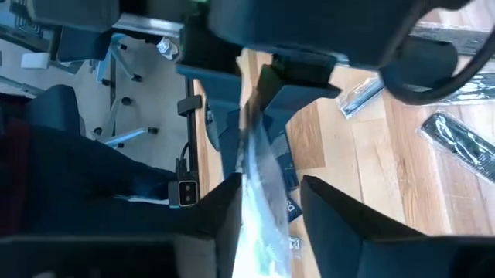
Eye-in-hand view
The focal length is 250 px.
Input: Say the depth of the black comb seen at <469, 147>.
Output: 285 mm
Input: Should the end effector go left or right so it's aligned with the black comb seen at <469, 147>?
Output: right
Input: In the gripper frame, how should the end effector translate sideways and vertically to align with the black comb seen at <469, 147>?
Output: right: 244 mm / down: 53 mm
